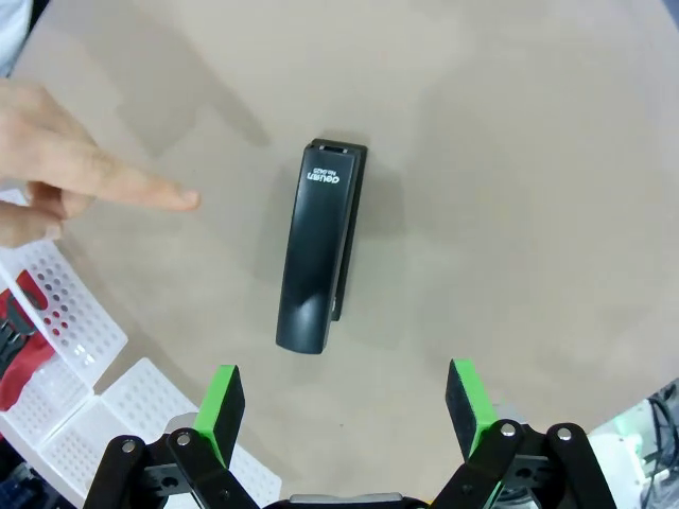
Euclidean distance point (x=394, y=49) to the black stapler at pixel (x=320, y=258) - 12.4 cm
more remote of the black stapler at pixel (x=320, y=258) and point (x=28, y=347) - point (x=28, y=347)
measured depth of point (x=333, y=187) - 19.3 cm
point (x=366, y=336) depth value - 26.9 cm
